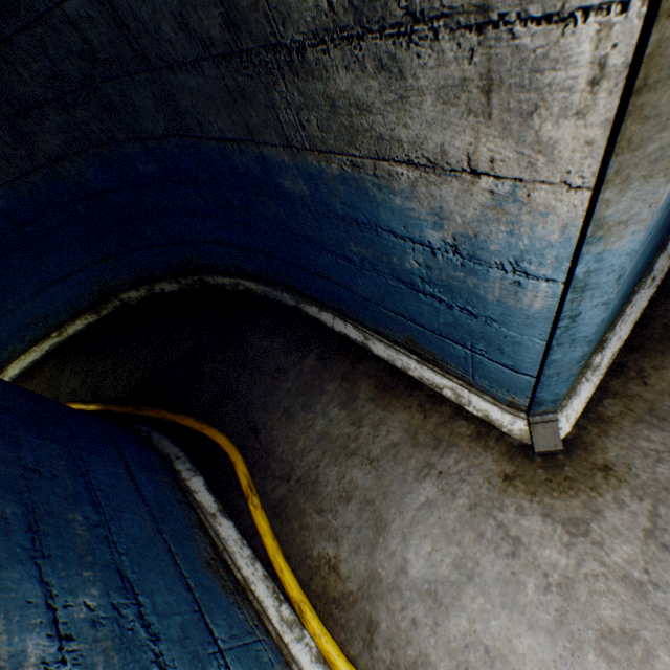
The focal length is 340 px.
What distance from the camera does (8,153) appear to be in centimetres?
281

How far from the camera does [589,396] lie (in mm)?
1936

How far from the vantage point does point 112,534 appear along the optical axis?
1.45 metres

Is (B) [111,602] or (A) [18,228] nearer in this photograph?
(B) [111,602]

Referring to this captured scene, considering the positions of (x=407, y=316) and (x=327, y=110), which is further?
(x=407, y=316)

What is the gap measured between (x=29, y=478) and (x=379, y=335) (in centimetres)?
201

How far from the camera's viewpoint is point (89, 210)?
325 centimetres

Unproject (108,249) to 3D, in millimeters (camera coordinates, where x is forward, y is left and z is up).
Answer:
(3654, 2472, 931)

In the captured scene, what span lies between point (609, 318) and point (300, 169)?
5.21 feet

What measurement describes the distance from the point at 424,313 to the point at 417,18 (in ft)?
3.95

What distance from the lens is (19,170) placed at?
2934 mm

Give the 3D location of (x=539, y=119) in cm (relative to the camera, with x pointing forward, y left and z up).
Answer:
(73, -45, 47)

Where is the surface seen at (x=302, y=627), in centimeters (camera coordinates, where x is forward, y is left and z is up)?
(178, 18, -155)

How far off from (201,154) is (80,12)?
0.76m

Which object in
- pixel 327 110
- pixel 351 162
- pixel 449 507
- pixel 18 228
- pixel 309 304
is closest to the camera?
pixel 327 110

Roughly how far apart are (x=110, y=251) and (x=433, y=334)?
364 centimetres

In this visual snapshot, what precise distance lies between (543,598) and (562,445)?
75 cm

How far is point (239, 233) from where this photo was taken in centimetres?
273

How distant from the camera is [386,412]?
2.32 metres

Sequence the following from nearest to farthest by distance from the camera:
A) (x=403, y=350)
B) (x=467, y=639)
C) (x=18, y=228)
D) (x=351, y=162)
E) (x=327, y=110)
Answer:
(x=327, y=110) → (x=351, y=162) → (x=467, y=639) → (x=403, y=350) → (x=18, y=228)

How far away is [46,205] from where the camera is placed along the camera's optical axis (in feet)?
10.5

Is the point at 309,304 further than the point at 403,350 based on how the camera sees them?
Yes

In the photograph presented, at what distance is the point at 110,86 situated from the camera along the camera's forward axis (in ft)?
6.66
